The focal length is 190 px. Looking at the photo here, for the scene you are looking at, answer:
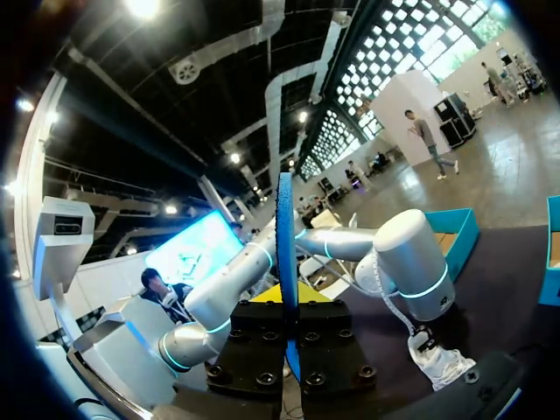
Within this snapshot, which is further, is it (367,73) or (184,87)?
(367,73)

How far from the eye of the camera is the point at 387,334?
506 millimetres

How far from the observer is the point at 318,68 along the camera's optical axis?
5.153m

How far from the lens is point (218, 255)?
1.795 meters

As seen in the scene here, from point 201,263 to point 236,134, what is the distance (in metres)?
6.182

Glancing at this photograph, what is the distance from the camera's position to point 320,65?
502.8cm

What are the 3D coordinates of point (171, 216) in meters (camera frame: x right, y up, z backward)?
(-4.967, -0.055, -6.442)

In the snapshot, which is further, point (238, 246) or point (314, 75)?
point (314, 75)

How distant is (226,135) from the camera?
6313 mm

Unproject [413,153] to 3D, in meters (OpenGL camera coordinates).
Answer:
(3.923, 2.001, -4.806)

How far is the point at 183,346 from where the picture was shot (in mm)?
309

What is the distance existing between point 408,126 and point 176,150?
25.092 ft

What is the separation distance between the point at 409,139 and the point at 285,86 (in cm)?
463.1

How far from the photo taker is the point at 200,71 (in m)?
3.742

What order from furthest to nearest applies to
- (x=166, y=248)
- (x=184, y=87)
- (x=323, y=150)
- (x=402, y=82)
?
(x=323, y=150) > (x=184, y=87) > (x=402, y=82) > (x=166, y=248)

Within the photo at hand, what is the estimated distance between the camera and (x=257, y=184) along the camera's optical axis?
27.263ft

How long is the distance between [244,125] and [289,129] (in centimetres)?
224.9

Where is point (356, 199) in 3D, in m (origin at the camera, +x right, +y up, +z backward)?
(2.343, 0.559, -6.451)

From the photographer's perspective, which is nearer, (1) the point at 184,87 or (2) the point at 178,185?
(1) the point at 184,87

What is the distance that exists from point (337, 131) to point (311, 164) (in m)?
1.947

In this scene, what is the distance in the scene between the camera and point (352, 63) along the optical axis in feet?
16.472

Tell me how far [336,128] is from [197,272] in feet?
25.799

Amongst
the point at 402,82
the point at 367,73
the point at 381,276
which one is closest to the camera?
the point at 381,276
